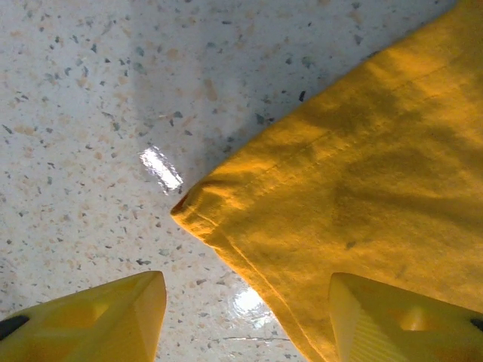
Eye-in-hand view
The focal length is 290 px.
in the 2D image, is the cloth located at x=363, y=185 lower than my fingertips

no

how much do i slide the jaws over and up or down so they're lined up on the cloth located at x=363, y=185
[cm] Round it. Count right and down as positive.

+4, -3

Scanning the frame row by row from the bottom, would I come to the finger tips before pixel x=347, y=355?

no

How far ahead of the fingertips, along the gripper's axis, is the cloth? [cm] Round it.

2

